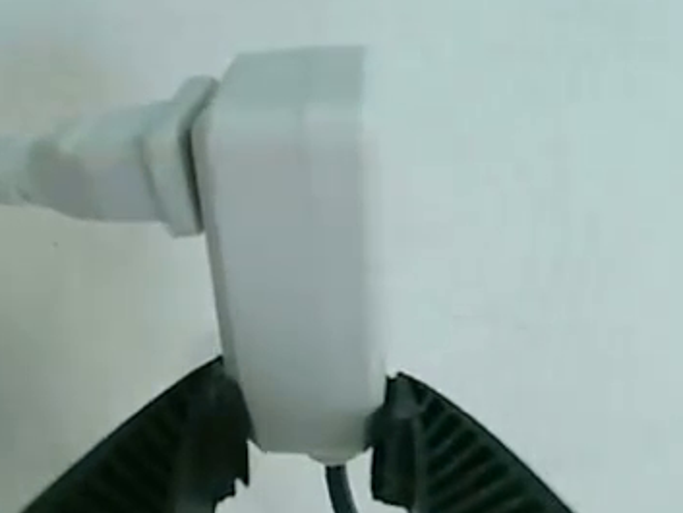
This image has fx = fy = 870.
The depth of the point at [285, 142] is 11 centimeters.
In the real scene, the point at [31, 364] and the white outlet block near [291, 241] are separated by 10 centimeters, point to point.
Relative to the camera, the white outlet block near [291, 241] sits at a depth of 11 centimeters.
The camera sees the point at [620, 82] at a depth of 24 centimeters.
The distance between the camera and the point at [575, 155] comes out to 23 centimeters.
